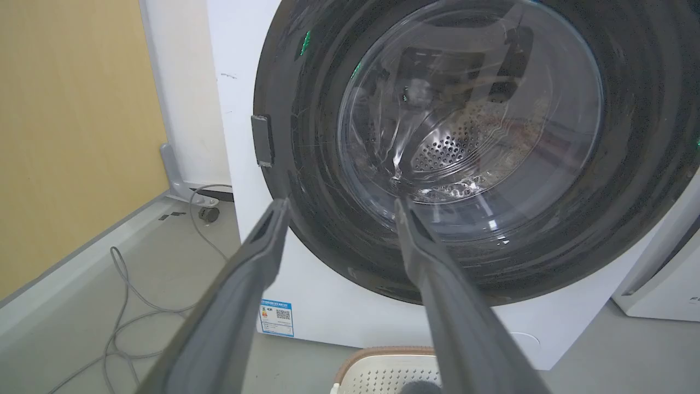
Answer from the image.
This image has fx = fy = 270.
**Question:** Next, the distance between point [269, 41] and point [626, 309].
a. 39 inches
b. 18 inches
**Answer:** a

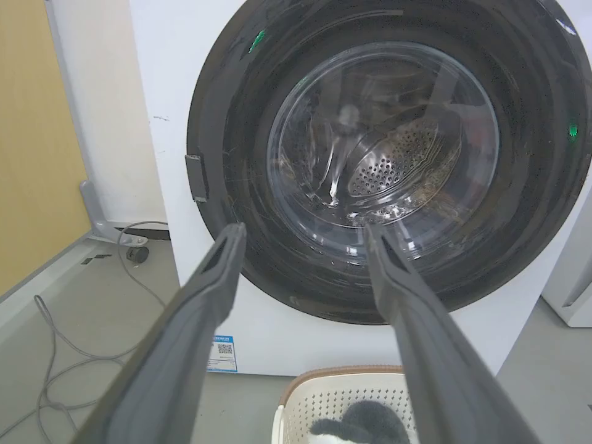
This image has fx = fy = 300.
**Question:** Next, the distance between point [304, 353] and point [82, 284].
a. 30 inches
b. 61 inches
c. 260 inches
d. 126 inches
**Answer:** a

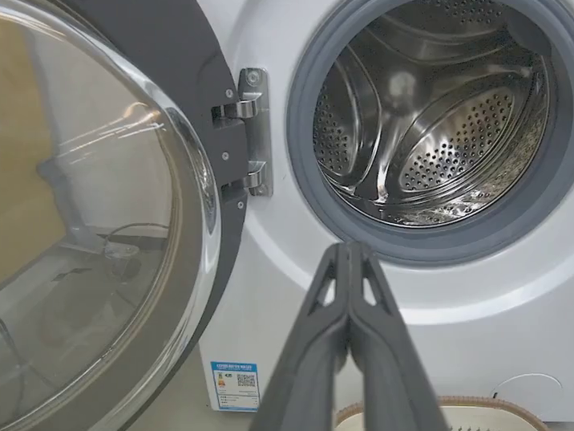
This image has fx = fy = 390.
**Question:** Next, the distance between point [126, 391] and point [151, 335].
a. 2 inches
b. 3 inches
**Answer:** a

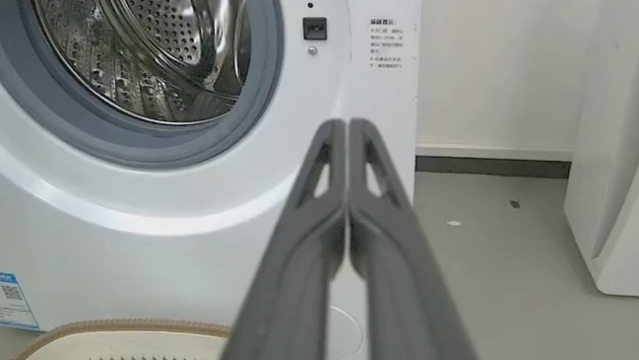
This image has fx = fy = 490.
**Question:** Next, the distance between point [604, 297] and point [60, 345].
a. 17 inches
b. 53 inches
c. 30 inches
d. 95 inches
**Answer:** c

